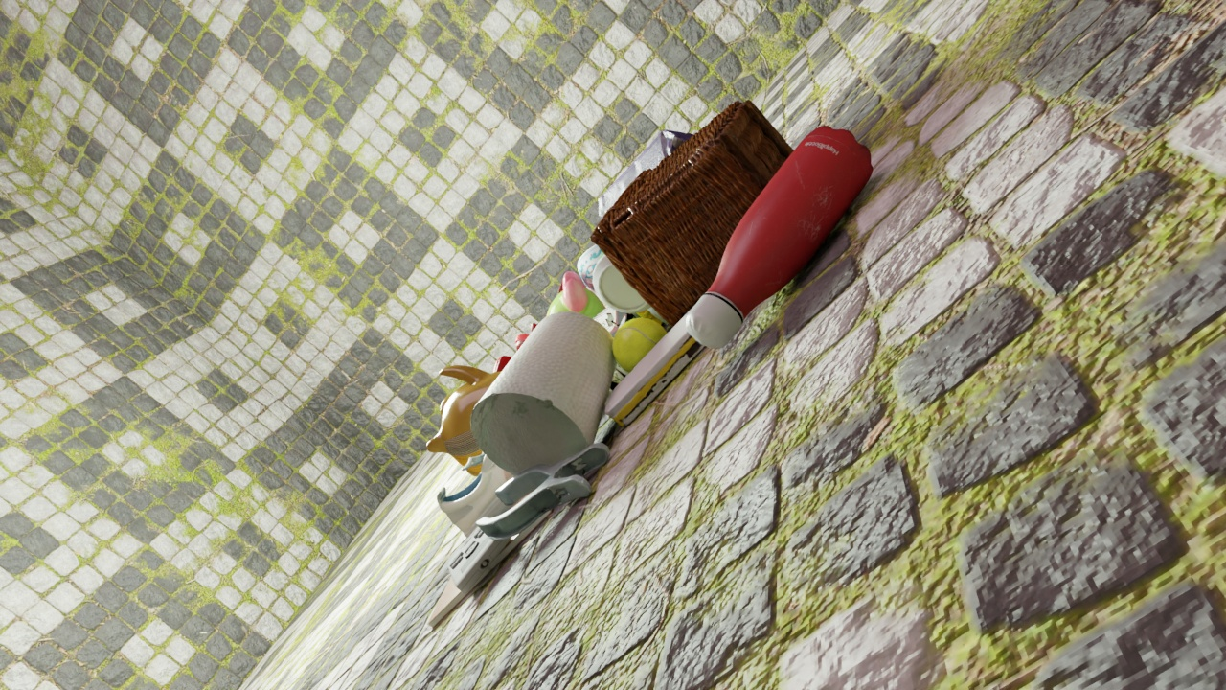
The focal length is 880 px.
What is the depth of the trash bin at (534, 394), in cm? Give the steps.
Edges: (605, 329), (501, 468)
Real span parallel to the image plane ≈ 19.4 cm
Span in pixels = √((605 - 501)² + (468 - 329)²) = 174 px
Distance = focal length × real span / span in pixels = 880 × 19.4 / 174 = 98.1 cm
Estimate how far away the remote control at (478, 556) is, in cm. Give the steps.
Edges: (510, 539), (460, 591)
Real span parallel to the image plane ≈ 8.1 cm
Span in pixels = √((510 - 460)² + (591 - 539)²) = 72 px
Distance = focal length × real span / span in pixels = 880 × 8.1 / 72 = 99.0 cm
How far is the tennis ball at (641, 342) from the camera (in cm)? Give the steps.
Edges: (658, 321), (617, 364)
Real span parallel to the image plane ≈ 6.7 cm
Span in pixels = √((658 - 617)² + (364 - 321)²) = 59 px
Distance = focal length × real span / span in pixels = 880 × 6.7 / 59 = 99.9 cm
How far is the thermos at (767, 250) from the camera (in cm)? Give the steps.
Edges: (851, 132), (696, 341)
Real span parallel to the image plane ≈ 23.6 cm
Span in pixels = √((851 - 696)² + (341 - 132)²) = 260 px
Distance = focal length × real span / span in pixels = 880 × 23.6 / 260 = 79.9 cm
